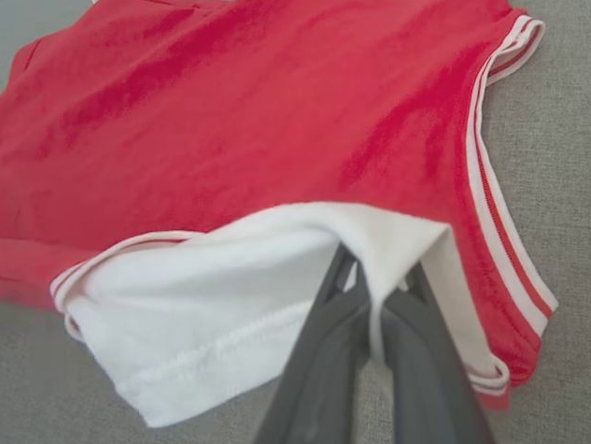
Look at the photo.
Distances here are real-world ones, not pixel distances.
- How much is the distance from point (x=483, y=260) to point (x=506, y=231)?
- 0.015 m
- please estimate depth for point (x=451, y=378)
A. 0.096 m
B. 0.039 m
C. 0.061 m
- C
- What is the depth value of point (x=188, y=158)?
A. 0.281 m
B. 0.140 m
- A
- In terms of distance to the camera, which is greater: point (x=506, y=231) or point (x=234, y=202)?
A. point (x=234, y=202)
B. point (x=506, y=231)
- A
- whats closer to the camera point (x=510, y=323) or point (x=202, y=106)
A. point (x=510, y=323)
B. point (x=202, y=106)
- A
